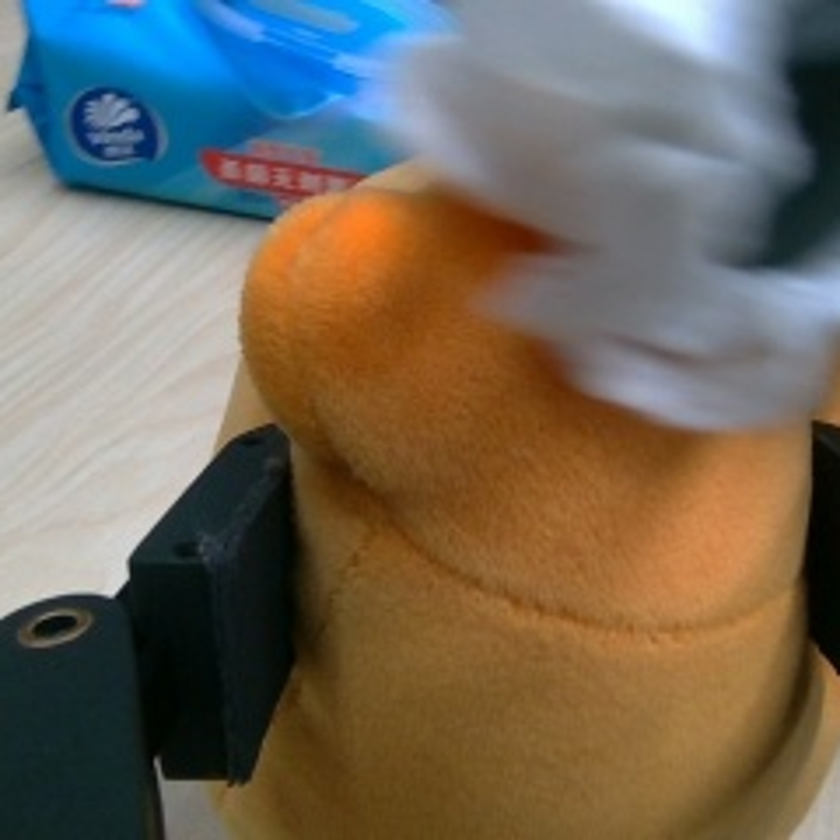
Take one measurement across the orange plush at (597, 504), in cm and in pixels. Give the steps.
Physical span ≈ 5.4 cm
Opposite edges: (295, 504), (806, 504)
Apparent span = 806 - 295 = 511 px
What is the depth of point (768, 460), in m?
0.075
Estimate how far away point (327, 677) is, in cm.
8.0
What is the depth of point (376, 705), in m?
0.077
